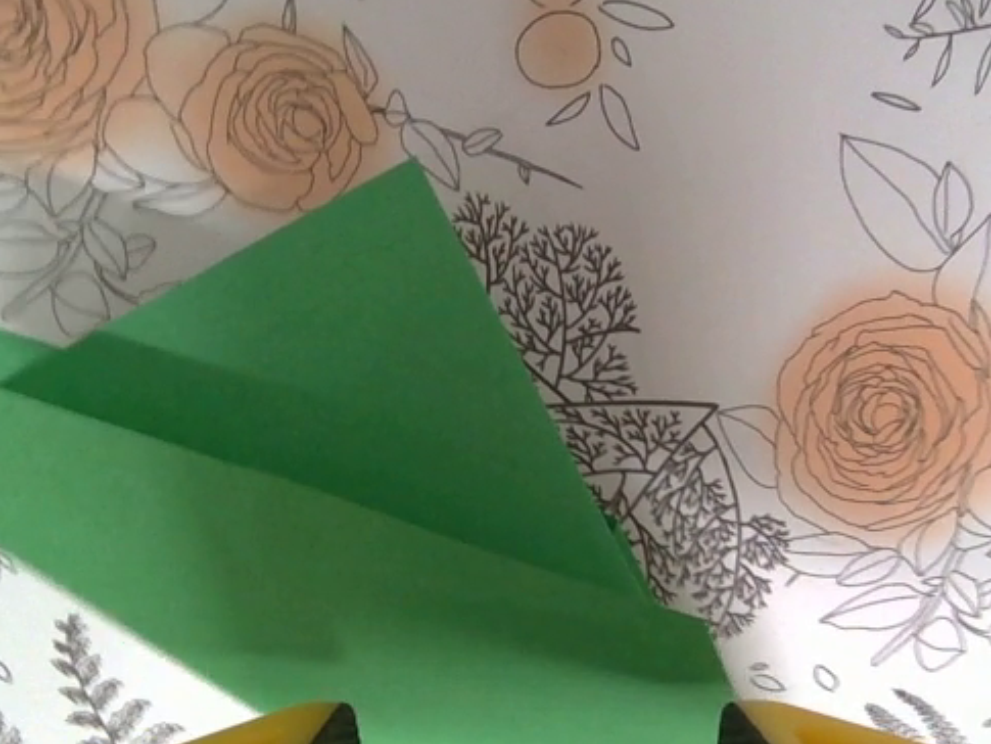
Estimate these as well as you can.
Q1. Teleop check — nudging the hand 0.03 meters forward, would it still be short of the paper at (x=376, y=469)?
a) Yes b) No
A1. a

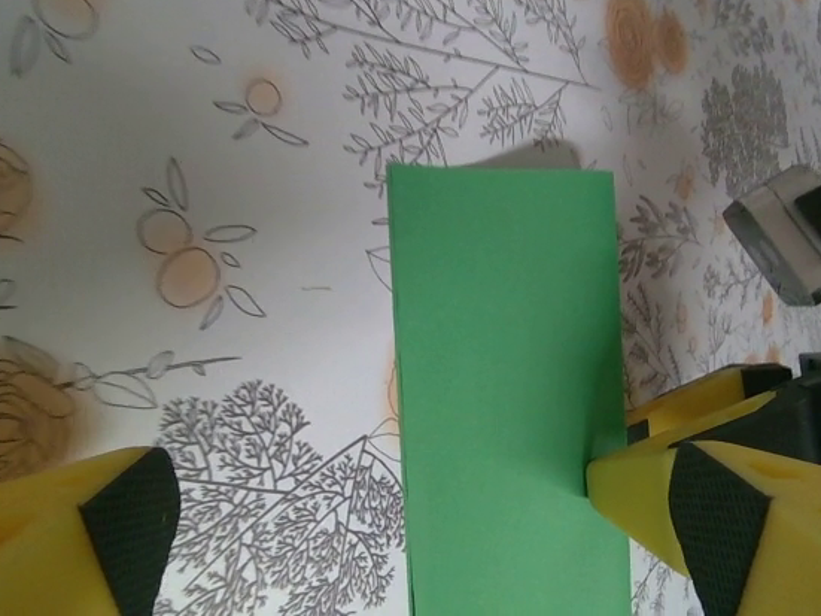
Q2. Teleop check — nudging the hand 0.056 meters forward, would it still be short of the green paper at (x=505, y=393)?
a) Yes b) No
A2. a

